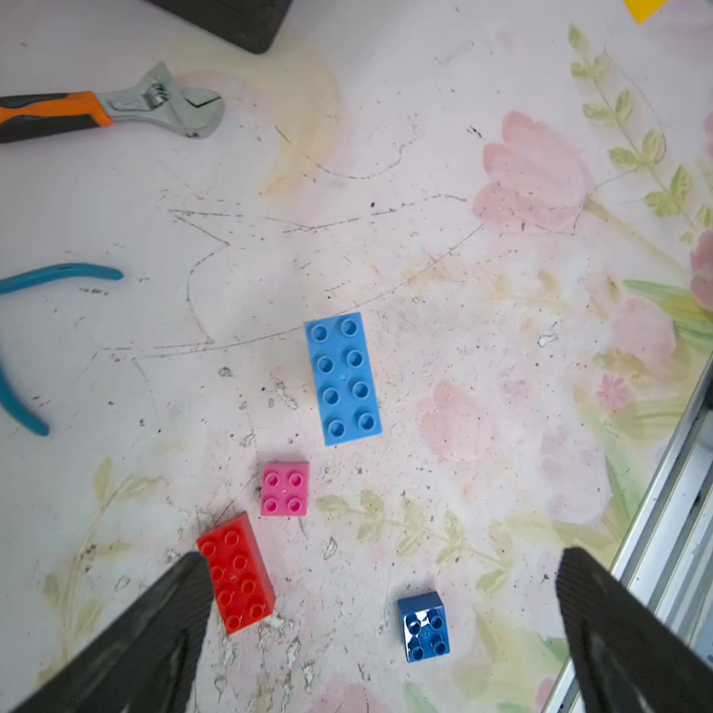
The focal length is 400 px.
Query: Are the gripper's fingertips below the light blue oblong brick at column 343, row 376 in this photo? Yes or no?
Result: yes
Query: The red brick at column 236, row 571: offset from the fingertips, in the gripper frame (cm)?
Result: left: 10.1 cm, then down: 16.3 cm, then forward: 11.7 cm
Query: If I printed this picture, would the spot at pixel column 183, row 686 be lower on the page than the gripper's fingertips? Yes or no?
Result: yes
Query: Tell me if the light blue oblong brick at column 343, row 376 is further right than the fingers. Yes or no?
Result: no
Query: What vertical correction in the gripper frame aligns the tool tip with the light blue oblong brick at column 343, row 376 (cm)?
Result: down: 2.3 cm
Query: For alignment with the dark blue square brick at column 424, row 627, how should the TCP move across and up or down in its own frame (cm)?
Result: right: 2.8 cm, then down: 20.7 cm
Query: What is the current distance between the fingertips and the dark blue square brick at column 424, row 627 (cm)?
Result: 23.5 cm
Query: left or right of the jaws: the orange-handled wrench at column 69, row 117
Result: left
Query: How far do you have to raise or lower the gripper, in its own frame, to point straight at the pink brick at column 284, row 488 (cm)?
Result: down: 12.1 cm
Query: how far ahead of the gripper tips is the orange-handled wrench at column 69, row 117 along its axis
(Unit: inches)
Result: 10.4 in
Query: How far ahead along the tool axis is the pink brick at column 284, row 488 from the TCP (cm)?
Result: 14.6 cm
